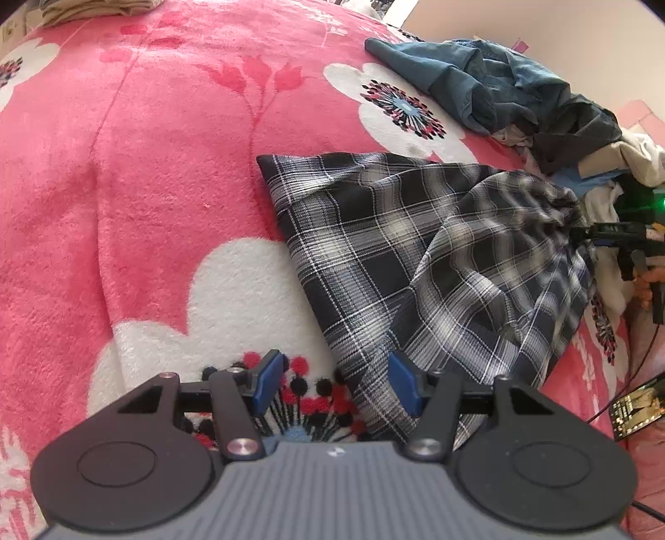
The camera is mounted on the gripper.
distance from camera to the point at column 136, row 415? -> Approx. 2.6 in
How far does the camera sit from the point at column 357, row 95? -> Approx. 12.8 in
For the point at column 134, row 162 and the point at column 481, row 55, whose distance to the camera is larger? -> The point at column 481, row 55
